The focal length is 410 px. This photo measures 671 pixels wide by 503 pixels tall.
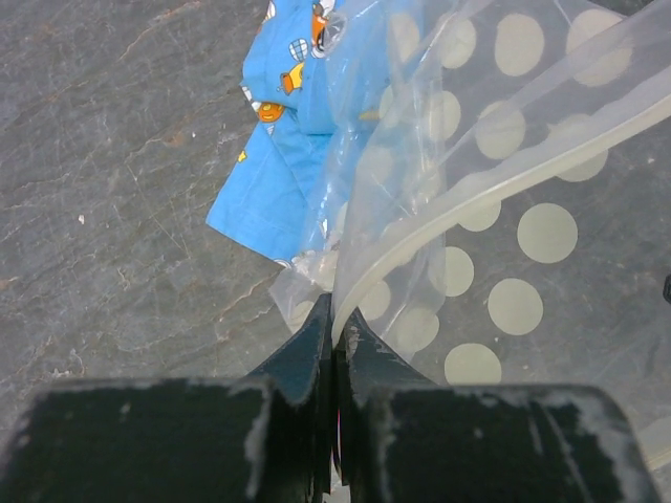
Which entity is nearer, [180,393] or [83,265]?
[180,393]

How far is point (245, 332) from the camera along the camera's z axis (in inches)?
13.26

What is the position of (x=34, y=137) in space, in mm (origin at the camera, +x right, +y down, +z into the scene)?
(-339, -125, 445)

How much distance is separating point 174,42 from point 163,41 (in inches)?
0.60

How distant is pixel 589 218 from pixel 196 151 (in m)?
0.34

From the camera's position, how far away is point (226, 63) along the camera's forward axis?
0.40m

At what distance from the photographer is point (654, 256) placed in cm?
27.2

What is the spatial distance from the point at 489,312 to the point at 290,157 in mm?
203

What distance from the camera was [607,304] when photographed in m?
0.27

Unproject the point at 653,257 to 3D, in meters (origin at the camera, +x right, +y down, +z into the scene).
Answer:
(0.210, 0.004, 0.272)

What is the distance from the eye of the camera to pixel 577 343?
274 millimetres

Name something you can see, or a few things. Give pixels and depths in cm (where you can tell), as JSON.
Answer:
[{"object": "blue patterned cloth", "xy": [283, 157], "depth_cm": 35.5}, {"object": "zip-top bag", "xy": [503, 262], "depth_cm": 29.6}, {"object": "zipper", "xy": [503, 176]}]

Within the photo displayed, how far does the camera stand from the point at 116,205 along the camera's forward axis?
0.40 metres

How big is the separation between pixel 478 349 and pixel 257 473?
28.3cm

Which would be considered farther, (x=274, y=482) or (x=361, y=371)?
(x=361, y=371)

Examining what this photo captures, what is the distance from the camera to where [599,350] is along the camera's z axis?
27.0 cm

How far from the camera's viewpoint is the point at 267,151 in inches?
14.25

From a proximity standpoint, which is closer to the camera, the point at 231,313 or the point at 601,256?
the point at 601,256
